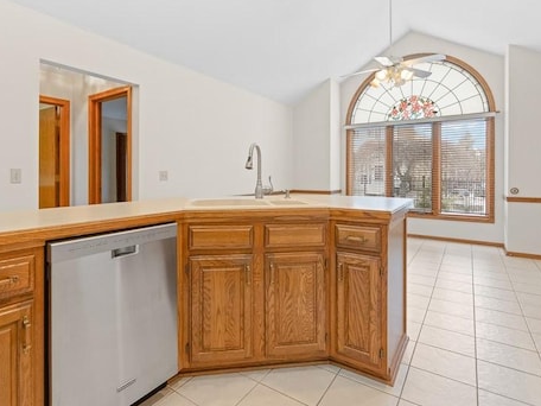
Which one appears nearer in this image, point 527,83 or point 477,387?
point 477,387

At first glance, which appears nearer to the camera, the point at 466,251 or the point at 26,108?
the point at 26,108

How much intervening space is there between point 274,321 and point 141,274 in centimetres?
81

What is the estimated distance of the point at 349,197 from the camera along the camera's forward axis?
243 cm

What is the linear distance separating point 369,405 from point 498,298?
228 centimetres

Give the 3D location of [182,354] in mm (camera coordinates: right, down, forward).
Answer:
(-484, 809, 1797)

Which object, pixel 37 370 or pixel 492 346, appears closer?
pixel 37 370

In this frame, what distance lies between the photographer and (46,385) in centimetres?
122

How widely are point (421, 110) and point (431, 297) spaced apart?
12.1 ft

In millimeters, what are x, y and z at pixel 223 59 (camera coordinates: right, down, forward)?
(-574, -1723, 3854)

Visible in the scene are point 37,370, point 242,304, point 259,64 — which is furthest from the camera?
point 259,64

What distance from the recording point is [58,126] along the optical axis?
4.00m

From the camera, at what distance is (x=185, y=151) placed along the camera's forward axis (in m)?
3.74

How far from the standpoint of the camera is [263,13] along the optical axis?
3.49 metres

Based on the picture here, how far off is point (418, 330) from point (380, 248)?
3.85 feet

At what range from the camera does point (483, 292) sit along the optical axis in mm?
3484

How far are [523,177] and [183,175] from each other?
455 centimetres

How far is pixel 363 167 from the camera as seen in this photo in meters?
6.40

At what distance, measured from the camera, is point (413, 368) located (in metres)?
2.10

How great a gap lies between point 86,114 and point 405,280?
12.9ft

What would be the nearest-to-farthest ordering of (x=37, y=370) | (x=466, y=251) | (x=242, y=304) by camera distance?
(x=37, y=370)
(x=242, y=304)
(x=466, y=251)

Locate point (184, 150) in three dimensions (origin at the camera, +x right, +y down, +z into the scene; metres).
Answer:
(-1.00, -0.61, 3.72)

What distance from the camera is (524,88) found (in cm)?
467
